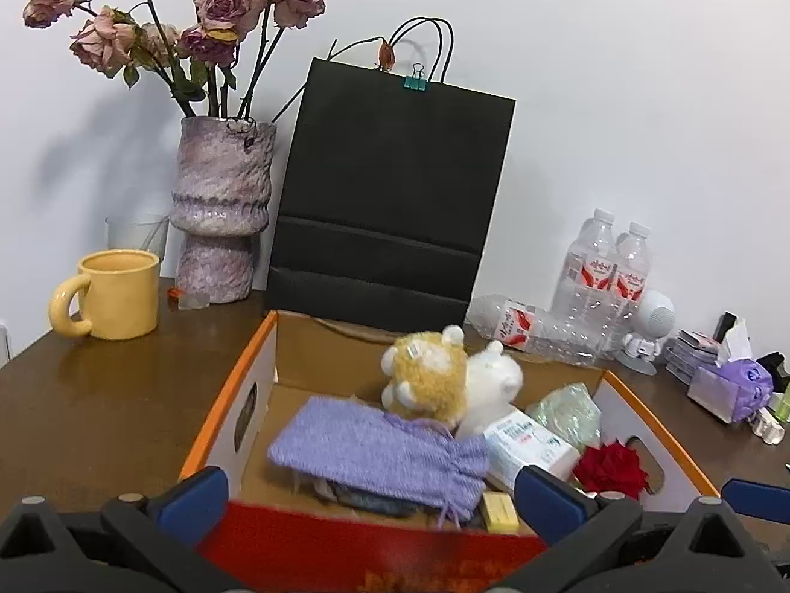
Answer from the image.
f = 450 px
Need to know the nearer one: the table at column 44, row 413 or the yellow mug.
That's the table.
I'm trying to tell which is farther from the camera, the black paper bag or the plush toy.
That's the black paper bag.
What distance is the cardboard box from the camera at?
24.8 centimetres, roughly.
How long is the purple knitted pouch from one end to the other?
Looks like 13.4 centimetres.
